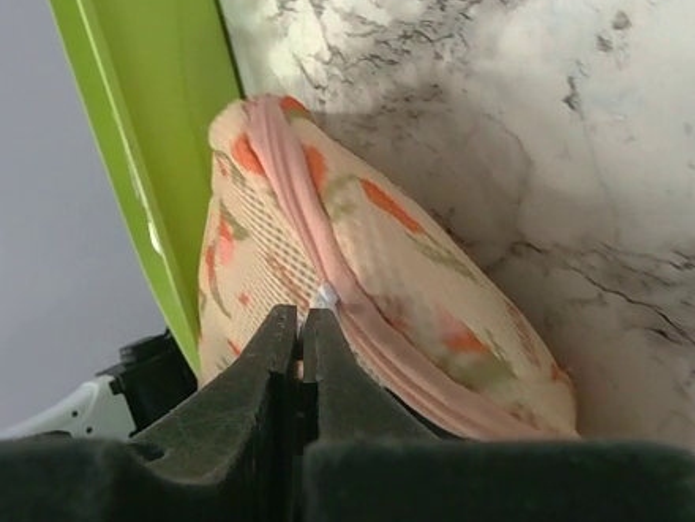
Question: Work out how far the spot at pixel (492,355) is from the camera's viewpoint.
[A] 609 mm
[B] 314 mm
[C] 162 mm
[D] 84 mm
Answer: C

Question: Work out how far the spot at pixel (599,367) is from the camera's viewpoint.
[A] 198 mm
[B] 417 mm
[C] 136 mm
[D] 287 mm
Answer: A

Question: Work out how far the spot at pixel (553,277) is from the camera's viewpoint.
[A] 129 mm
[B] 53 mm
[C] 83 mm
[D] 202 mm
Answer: D

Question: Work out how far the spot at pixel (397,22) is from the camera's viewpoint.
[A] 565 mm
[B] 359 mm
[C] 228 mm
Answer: C

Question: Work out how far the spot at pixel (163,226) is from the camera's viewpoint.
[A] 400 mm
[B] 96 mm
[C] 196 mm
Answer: A

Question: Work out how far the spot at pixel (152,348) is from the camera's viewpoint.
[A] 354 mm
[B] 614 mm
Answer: B

